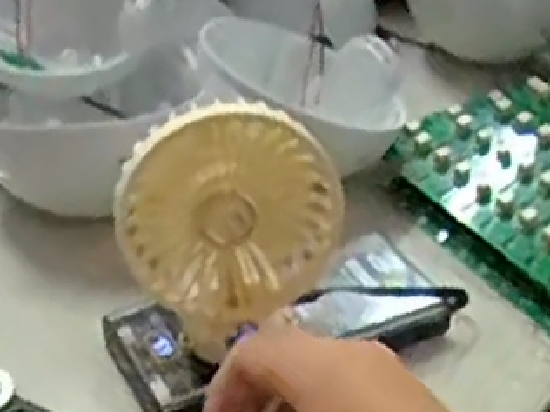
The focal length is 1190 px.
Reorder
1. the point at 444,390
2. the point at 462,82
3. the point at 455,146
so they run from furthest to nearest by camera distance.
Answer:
1. the point at 462,82
2. the point at 455,146
3. the point at 444,390

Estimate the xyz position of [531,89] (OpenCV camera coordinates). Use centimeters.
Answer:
(15.0, -6.8, 69.1)

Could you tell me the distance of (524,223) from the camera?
0.594 metres

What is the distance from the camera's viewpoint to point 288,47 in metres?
0.681

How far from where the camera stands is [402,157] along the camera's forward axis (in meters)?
0.635

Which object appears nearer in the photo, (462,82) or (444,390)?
(444,390)

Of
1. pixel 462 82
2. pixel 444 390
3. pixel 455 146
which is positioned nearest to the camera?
pixel 444 390

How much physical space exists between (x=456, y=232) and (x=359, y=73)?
0.117 metres

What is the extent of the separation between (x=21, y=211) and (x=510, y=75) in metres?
0.299

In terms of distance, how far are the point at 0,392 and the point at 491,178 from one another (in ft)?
0.908

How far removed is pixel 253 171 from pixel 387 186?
6.69 inches

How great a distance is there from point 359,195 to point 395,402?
0.838 ft

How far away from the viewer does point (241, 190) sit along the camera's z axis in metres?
0.480

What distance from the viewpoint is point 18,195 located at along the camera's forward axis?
60.6 centimetres

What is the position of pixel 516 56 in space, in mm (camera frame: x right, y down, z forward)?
(148, -92, 725)

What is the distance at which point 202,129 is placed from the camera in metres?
0.456

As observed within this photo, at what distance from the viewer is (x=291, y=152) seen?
466mm

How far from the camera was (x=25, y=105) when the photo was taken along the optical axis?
0.634m

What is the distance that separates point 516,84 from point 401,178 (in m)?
0.118

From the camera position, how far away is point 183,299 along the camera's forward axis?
48.1 centimetres

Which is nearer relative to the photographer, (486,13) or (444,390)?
(444,390)

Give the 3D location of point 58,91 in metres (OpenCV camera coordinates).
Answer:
(-0.112, -0.059, 0.624)
